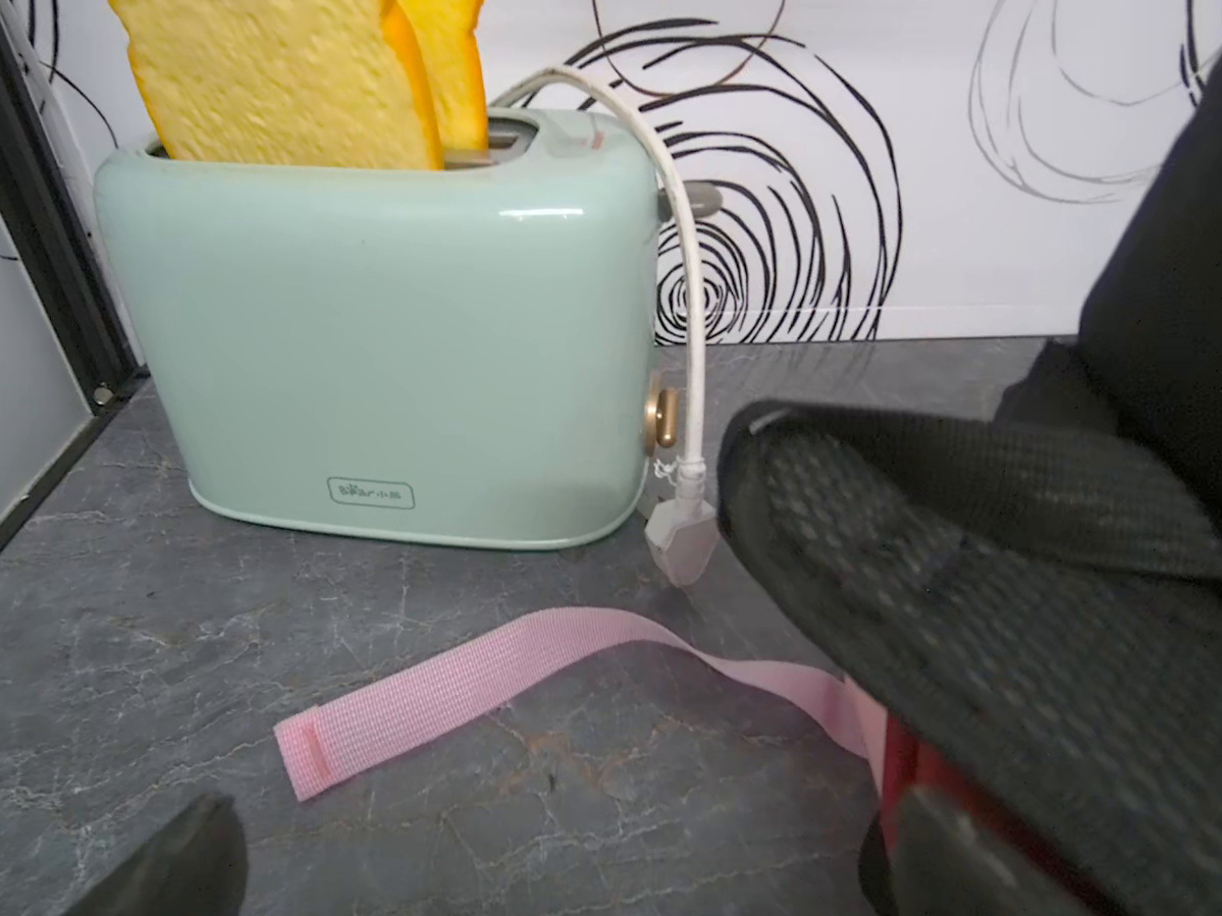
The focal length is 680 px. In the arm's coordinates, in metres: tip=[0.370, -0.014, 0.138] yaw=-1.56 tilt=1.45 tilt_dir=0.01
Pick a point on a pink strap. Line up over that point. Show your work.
Pink strap: at (494, 672)
Where the gripper would land: below the image
Gap right in the image ≈ -0.027 m
Gap up in the image ≈ 0.120 m
Image right, in the arm's axes = (cos(yaw), sin(yaw)) = (cos(-1.56), sin(-1.56)) = (0.011, -1.000)
Image up, in the arm's axes = (-sin(yaw), cos(yaw)) = (1.000, 0.011)
Move = gap right · image right + gap up · image up = -0.027 · (0.011, -1.000) + 0.120 · (1.000, 0.011) = (0.120, 0.028) m
Goal = tip + move = (0.370, -0.014) + (0.120, 0.028) = (0.490, 0.014) m
Distance to move = √(0.120² + 0.028²) = 0.123 m
Lined up to begin with (within 0.02 m)? 0.123 ≥ 0.02, so no
